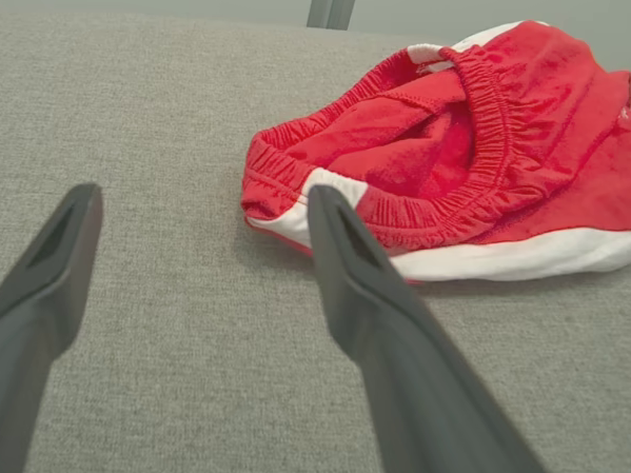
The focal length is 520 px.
Give me the range from the camera to the point at (543, 96). (Unit: millimeters) 305 mm
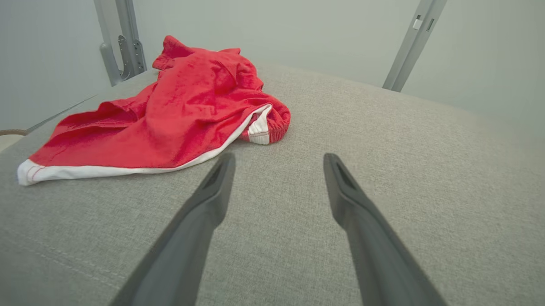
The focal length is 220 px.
Give me the range from the camera to the point at (455, 121). (Unit: millimeters) 374 mm
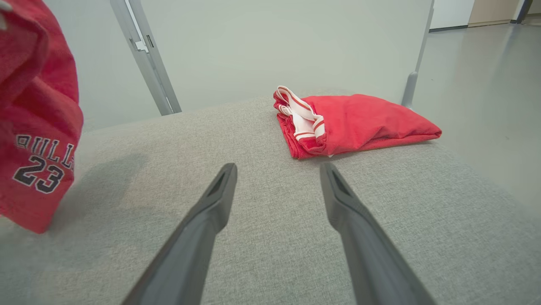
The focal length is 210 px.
Give me the range from the camera to the point at (127, 12). (Unit: millimeters) 574 mm
